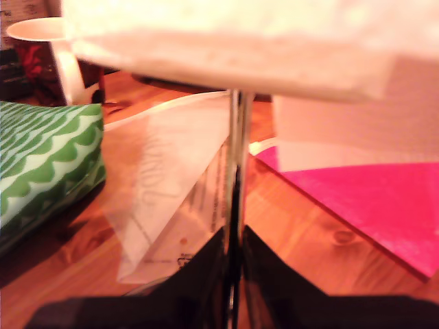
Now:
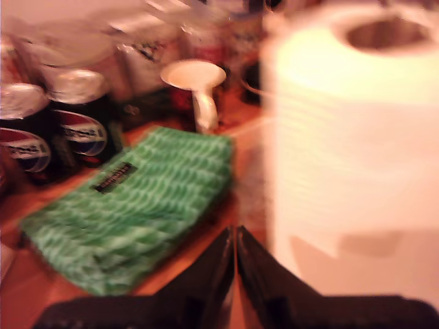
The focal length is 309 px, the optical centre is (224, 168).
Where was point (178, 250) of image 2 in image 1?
out of view
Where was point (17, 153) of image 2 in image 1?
out of view
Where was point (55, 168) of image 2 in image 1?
out of view
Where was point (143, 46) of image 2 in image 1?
out of view
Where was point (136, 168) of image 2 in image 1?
out of view
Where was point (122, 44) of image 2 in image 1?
out of view
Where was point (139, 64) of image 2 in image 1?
out of view
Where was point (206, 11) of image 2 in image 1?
out of view
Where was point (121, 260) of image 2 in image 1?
out of view
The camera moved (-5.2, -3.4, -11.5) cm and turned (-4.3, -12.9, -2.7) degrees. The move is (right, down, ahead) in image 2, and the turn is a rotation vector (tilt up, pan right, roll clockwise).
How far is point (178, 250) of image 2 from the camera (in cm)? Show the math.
Match in image 1: out of view, so can't triangulate
Depth by eye ≈ 31.9 cm
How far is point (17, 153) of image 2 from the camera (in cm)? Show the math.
Match in image 1: out of view, so can't triangulate
Depth by eye ≈ 35.6 cm
